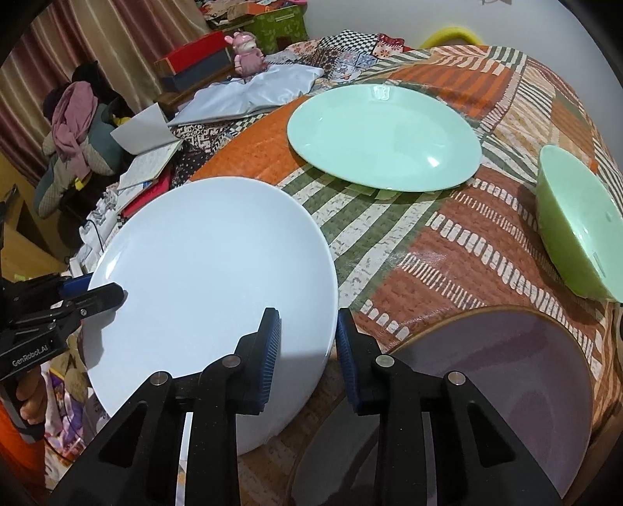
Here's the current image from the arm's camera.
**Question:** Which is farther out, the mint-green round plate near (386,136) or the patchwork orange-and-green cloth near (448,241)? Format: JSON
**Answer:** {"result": "mint-green round plate"}

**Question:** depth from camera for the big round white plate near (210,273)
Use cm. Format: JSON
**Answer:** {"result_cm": 15.0}

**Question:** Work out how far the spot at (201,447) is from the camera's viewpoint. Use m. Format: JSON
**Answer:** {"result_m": 0.041}

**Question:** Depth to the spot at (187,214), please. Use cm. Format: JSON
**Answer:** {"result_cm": 16.7}

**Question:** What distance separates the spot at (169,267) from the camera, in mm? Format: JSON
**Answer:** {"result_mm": 156}

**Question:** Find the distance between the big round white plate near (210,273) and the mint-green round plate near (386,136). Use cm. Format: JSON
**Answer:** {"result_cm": 18.7}

